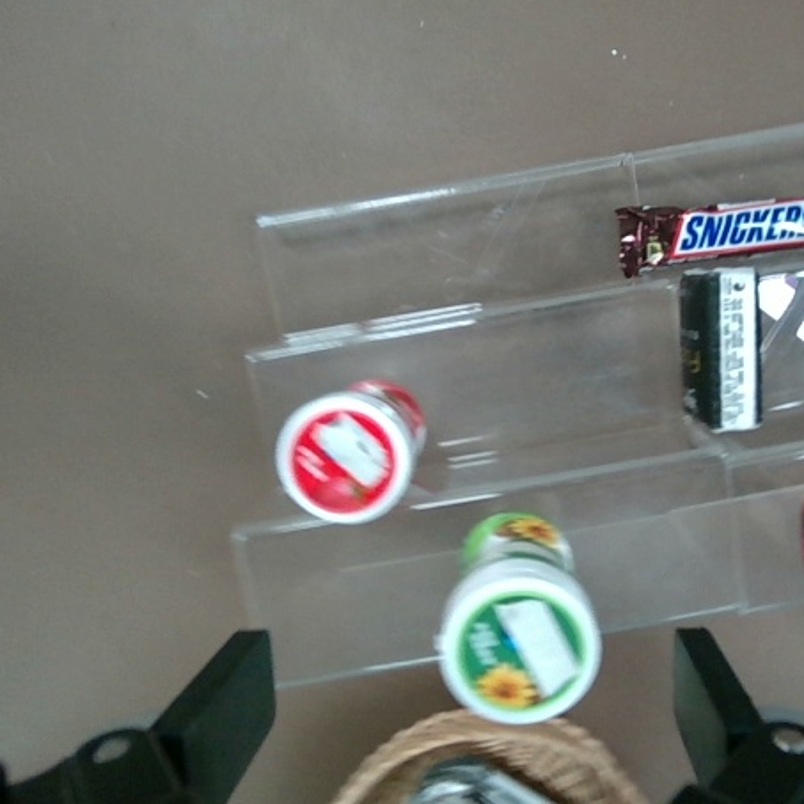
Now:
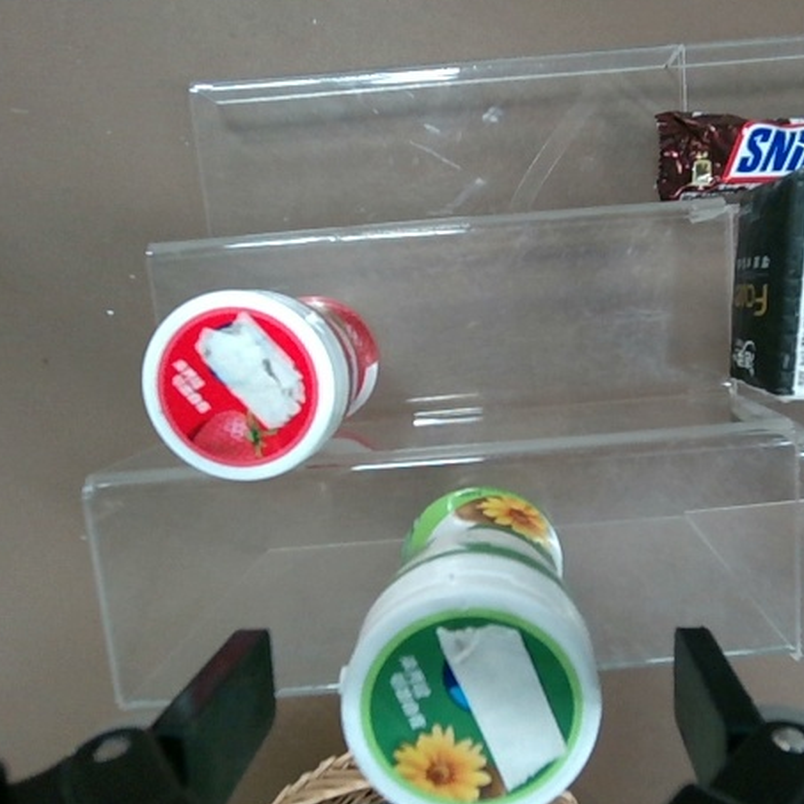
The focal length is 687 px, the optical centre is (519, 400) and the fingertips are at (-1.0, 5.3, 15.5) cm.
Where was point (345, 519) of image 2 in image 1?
[415, 541]
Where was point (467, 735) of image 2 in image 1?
[520, 667]
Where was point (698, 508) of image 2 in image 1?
[663, 512]
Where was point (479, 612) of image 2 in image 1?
[518, 593]
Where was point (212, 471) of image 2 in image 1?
[331, 519]
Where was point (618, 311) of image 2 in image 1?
[597, 370]
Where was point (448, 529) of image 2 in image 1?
[492, 544]
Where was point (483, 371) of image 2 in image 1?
[502, 423]
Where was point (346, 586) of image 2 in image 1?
[423, 586]
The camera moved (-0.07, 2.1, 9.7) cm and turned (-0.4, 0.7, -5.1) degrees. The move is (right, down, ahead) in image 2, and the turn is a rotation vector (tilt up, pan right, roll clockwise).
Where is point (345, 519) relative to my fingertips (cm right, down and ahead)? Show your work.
Match in image 1: (415, 541)
Lens distortion: small
Corrected for the turn = (415, 541) rotated by (0.4, -0.7, 5.1) degrees = (395, 526)
Disparity in x = 395 - 345 = 50 px
Pixels from centre = 395 - 519 = -124 px
Depth = (focal length × move right - pixels from centre × move ahead) / disparity = (687 × (-0.07) - (-124) × 9.7) / 50 = (-48.09 - (-1202.8)) / 50 = 1154.71 / 50 = 23.1 cm
Right of the camera = (x - centre x) × depth / focal length = (345 - 519) × 23.1 / 687 = -5.9 cm
Down from the camera = (y - centre y) × depth / focal length = (519 - 400) × 23.1 / 687 = 4.0 cm
Offset = (right, down, depth) - fingertips = (-5.9, 4.0, 23.1) - (-1.0, 5.3, 15.5) = (-4.9, -1.3, 7.6) cm
Is that point where the fingertips would close? no
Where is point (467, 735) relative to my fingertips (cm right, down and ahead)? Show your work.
Match in image 1: (520, 667)
Lens distortion: small
Corrected for the turn = (520, 667) rotated by (0.4, -0.7, 5.1) degrees = (488, 660)
Disparity in y = 660 - 735 = -75 px
Pixels from centre = 660 - 400 = 260 px
Depth = (focal length × move down - pixels from centre × move ahead) / disparity = (687 × 2.1 - 260 × 9.7) / (-75) = (1442.7 - 2522) / (-75) = -1079.3 / (-75) = 14.4 cm
Right of the camera = (x - centre x) × depth / focal length = (467 - 519) × 14.4 / 687 = -1.1 cm
Down from the camera = (y - centre y) × depth / focal length = (735 - 400) × 14.4 / 687 = 7.0 cm
Offset = (right, down, depth) - fingertips = (-1.1, 7.0, 14.4) - (-1.0, 5.3, 15.5) = (-0.1, 1.7, -1.1) cm
Is that point where the fingertips would close? maybe
